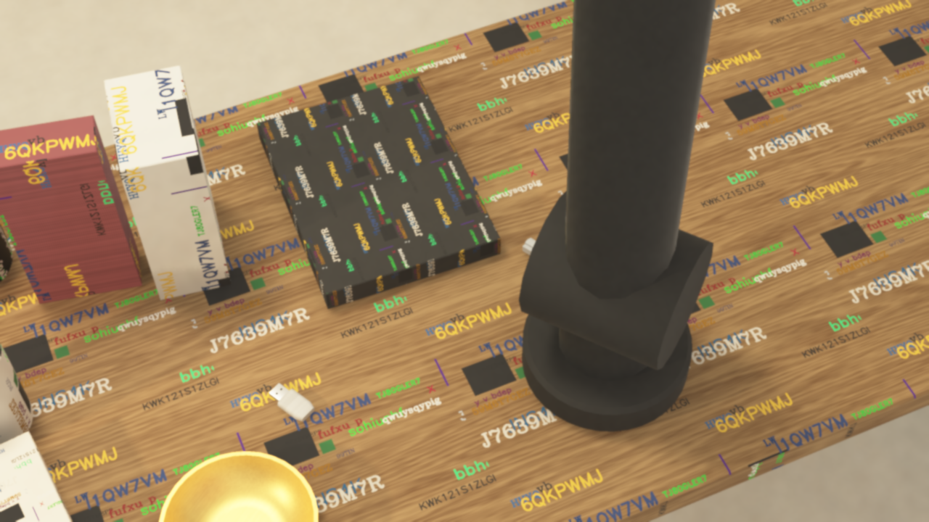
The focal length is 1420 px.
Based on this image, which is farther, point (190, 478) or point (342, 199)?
point (342, 199)

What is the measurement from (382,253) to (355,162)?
0.103 meters

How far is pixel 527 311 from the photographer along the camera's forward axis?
1.078 meters

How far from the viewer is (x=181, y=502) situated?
1.079 metres

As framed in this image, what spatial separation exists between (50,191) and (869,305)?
26.59 inches

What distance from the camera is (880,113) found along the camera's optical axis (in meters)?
1.327

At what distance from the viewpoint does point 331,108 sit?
1.303 metres

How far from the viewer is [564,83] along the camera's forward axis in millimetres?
1351

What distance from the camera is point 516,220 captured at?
4.124 ft

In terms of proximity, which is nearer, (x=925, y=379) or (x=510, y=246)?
(x=925, y=379)

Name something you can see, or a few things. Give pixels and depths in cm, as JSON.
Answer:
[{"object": "plug", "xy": [292, 402], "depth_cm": 114.3}]

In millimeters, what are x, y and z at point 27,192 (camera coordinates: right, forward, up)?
(-335, 1092, 53)

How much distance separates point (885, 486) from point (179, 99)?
3.947ft

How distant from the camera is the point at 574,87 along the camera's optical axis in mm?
862

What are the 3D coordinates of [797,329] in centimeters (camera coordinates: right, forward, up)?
(27.8, 118.9, -5.7)

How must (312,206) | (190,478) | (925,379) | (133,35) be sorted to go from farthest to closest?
(133,35) > (312,206) > (925,379) > (190,478)

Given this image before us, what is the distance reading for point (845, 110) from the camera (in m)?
1.329

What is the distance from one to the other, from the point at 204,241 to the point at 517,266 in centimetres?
26.8
